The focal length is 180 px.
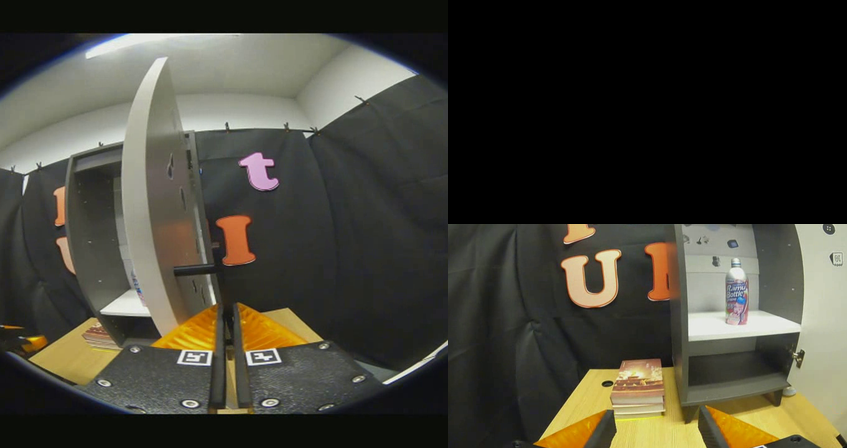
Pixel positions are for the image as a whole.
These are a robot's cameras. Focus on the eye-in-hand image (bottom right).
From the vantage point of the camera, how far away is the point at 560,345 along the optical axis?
1.011 meters

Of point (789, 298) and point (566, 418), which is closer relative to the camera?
point (789, 298)

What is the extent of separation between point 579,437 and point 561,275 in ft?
3.192

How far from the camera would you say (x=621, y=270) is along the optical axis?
82.2 centimetres

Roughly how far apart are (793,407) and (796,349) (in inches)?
11.85

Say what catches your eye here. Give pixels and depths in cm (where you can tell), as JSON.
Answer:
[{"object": "grey cabinet", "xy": [679, 340]}, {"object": "pink printed label", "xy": [736, 292], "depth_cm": 41.2}]

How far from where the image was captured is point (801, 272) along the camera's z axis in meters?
0.339

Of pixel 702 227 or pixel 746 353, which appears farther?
pixel 746 353

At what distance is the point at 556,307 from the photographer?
91.2 cm

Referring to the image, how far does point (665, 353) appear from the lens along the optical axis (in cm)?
95.9

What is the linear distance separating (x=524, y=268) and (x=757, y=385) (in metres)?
1.246

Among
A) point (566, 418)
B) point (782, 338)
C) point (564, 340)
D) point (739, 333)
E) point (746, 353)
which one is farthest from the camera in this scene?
point (564, 340)

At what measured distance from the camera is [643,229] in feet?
2.477

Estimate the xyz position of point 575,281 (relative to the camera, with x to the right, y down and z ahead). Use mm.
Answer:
(-385, -320, 854)

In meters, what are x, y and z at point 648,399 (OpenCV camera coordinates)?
(0.000, 0.237, 0.552)

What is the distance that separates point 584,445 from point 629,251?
89.1cm

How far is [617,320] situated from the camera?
91.4 cm

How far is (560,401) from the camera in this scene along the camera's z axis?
39.63 inches
